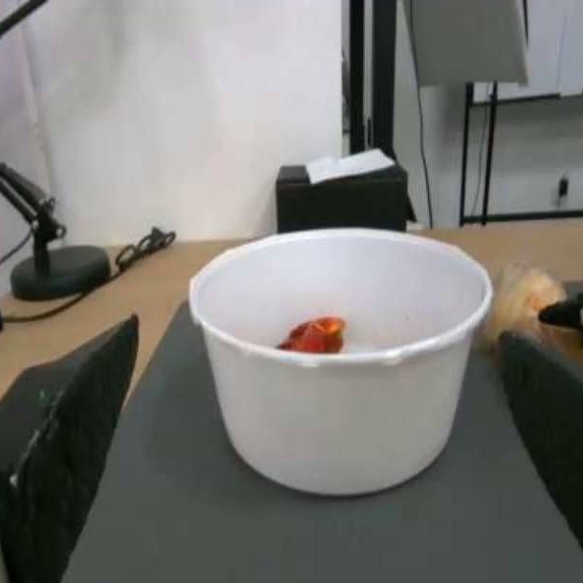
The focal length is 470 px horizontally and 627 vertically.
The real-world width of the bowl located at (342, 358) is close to 17.1 centimeters.
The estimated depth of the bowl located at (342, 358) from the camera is 25.8 centimeters.
